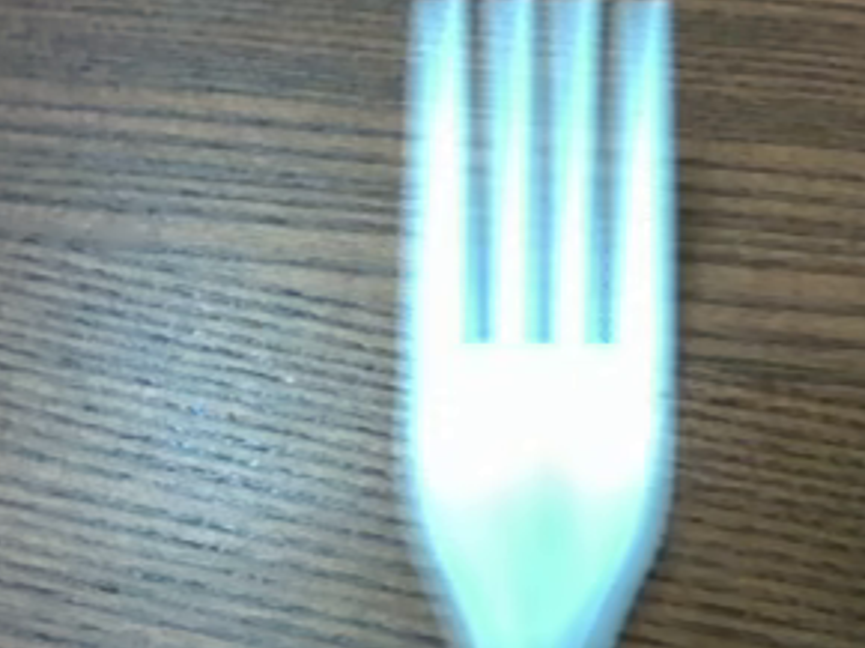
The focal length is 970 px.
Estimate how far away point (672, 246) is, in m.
0.109
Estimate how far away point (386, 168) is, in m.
0.112
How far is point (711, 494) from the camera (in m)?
0.105
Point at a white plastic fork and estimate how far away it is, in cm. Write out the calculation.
Location: (538, 273)
Edges: (407, 464), (669, 464)
Size in pixels = 669 - 407 = 262 px
Actual size ≈ 2.8 cm
Depth = focal length × actual size / size in pixels = 970 × 2.8 / 262 = 10.4 cm
